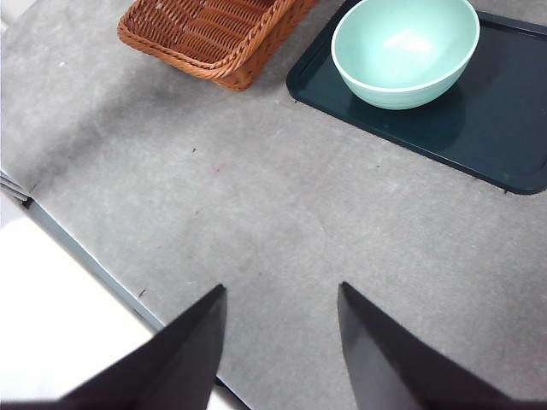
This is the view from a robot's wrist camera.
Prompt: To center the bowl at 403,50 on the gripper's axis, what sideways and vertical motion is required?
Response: For a straight-on approach to the bowl at 403,50, shift the end effector 0.121 m right and 0.075 m up.

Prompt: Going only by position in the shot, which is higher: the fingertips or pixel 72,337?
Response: In the shot, the fingertips appear higher than pixel 72,337.

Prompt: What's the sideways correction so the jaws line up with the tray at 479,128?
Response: In the left-right direction, the tray at 479,128 is displaced from the claw by 0.171 m right.

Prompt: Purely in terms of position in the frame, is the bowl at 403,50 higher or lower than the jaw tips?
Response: In the frame, the bowl at 403,50 appears higher than the jaw tips.

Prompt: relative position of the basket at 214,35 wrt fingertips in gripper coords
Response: The TCP reaches the basket at 214,35 after a tool-frame translation of 0.081 m left, 0.093 m up and 0.416 m forward.

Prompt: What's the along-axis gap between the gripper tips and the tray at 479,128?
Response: The along-axis distance from the fingertips to the tray at 479,128 works out to 0.231 m.

